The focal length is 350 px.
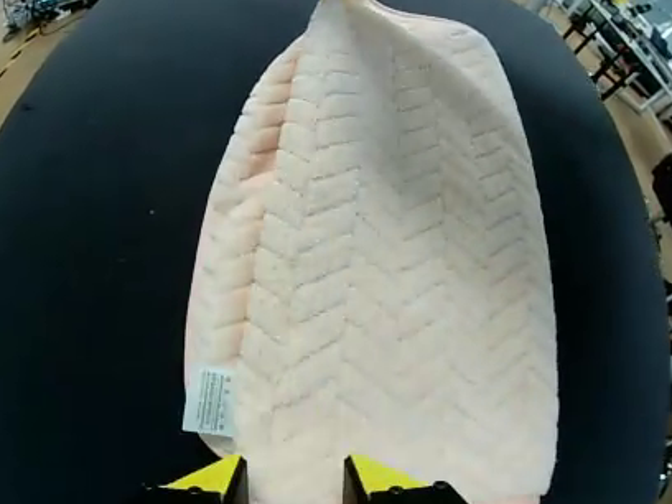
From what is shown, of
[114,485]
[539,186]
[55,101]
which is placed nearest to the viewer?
[114,485]

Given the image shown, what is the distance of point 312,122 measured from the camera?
0.164 m

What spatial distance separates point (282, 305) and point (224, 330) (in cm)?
2.6

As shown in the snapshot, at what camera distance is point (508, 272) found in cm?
16.6

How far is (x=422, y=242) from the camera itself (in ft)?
0.511

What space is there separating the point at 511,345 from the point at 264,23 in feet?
0.959

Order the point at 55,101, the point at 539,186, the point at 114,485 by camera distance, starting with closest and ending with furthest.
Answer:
1. the point at 114,485
2. the point at 55,101
3. the point at 539,186

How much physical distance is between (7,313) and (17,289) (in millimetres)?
15

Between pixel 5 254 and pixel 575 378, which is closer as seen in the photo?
pixel 5 254

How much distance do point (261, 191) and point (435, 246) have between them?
8.3 centimetres

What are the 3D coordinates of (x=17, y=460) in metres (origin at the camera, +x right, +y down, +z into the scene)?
(-0.167, 0.101, 0.099)

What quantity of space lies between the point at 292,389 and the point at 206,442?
0.162 ft

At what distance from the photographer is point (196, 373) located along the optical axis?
0.134 meters

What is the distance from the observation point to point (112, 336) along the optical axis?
0.139 meters

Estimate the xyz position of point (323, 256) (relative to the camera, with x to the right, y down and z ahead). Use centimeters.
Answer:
(-0.5, 0.2, 14.2)

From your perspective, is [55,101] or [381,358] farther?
[55,101]

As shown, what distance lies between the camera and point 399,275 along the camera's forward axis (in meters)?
0.147

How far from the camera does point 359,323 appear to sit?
0.135m

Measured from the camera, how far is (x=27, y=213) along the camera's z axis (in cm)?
14.9

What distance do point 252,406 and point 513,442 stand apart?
12.3cm

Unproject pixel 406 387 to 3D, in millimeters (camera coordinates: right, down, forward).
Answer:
(29, 53, 131)

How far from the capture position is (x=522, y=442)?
134 mm
